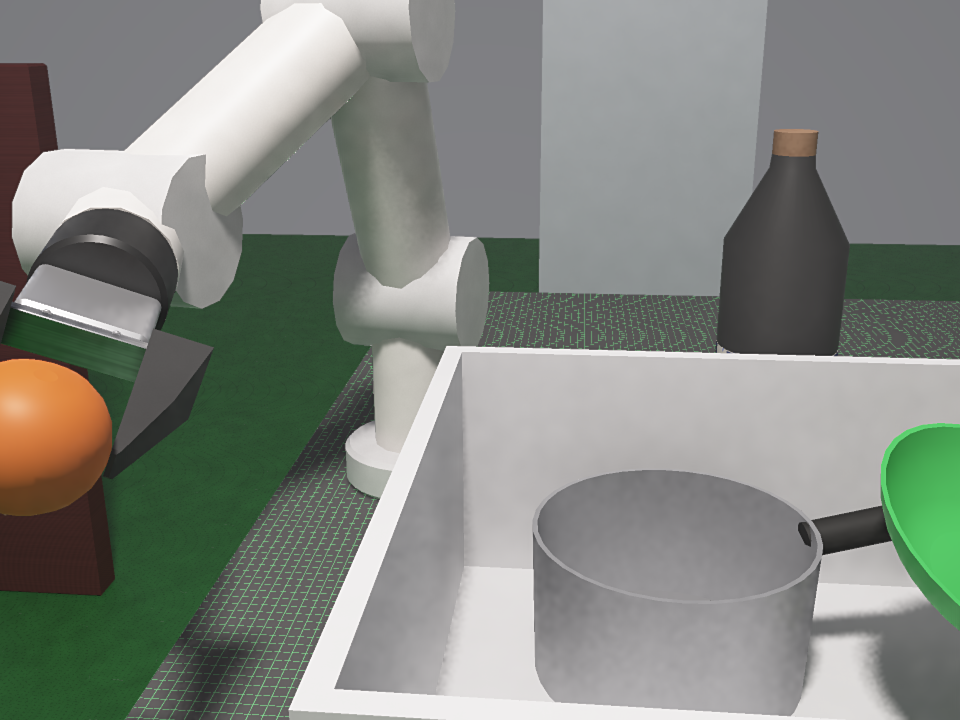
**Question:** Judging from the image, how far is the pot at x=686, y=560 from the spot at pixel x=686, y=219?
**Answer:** Around 196 centimeters

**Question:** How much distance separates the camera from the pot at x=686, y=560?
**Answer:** Around 70 centimeters

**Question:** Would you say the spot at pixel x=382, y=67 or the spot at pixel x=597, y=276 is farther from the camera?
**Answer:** The spot at pixel x=597, y=276

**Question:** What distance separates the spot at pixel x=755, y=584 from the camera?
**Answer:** Around 67 centimeters

